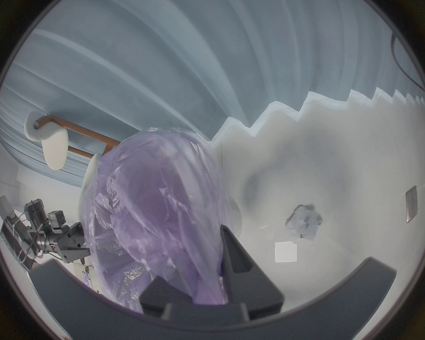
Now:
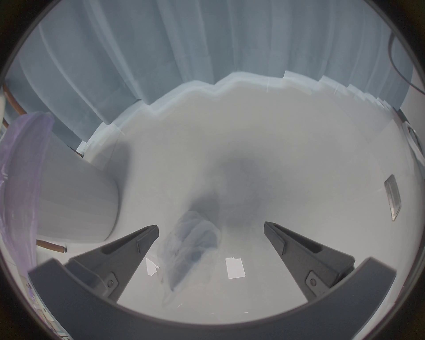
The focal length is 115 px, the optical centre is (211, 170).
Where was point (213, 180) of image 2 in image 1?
[310, 186]
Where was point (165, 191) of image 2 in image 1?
[282, 193]
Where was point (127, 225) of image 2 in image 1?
[257, 213]
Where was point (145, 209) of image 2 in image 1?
[270, 203]
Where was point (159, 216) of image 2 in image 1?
[281, 206]
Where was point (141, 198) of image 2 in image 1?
[265, 197]
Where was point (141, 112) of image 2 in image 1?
[236, 128]
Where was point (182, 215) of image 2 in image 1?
[294, 205]
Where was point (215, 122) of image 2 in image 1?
[305, 147]
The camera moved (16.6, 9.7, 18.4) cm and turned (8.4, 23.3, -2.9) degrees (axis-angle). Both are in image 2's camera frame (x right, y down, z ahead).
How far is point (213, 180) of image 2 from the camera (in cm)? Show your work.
Same point in image 1: (310, 186)
Lens distortion: too large to triangulate
Depth by eye: about 19.2 cm
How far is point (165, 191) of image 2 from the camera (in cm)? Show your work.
Same point in image 1: (282, 193)
Lens distortion: too large to triangulate
Depth by eye: about 20.3 cm
